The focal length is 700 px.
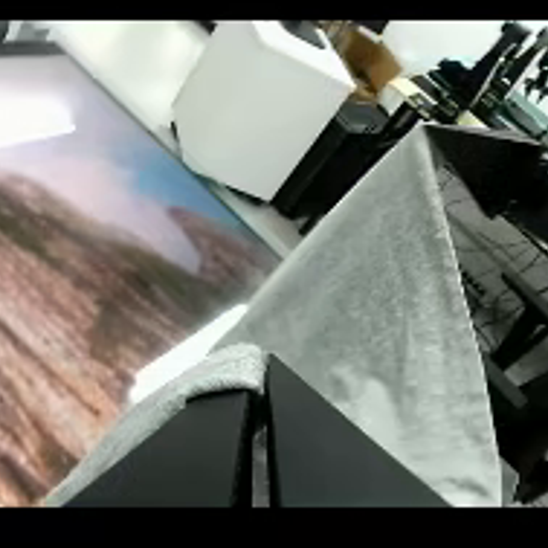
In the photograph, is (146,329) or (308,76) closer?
(146,329)

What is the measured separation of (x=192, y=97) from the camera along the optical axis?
2.56 meters

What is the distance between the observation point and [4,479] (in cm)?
65.4

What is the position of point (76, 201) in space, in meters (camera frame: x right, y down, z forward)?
(-0.286, -0.105, 1.004)

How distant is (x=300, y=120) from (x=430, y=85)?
591 millimetres

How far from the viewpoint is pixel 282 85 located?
2.36m

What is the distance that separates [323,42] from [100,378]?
2.12 metres

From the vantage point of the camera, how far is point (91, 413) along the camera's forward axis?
76.5 cm

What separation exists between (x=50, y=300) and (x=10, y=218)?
13.8 cm

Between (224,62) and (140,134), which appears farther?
(224,62)

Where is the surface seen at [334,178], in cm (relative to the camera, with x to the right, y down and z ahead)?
(23.5, -37.1, 270.5)

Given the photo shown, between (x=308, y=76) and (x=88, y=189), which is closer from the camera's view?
(x=88, y=189)

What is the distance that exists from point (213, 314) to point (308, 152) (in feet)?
5.78

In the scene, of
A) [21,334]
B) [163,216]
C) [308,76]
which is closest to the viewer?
[21,334]

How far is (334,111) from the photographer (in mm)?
2518

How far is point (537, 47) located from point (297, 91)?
1.10 m

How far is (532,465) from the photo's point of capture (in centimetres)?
170.7

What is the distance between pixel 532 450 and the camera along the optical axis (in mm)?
1694

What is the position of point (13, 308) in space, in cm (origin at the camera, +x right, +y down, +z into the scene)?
(-30.3, 4.0, 80.1)

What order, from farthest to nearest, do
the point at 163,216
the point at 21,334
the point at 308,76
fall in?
the point at 308,76 > the point at 163,216 > the point at 21,334

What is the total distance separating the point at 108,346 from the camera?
2.775ft

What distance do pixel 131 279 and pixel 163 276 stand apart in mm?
57

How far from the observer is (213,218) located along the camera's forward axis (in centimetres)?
118.6
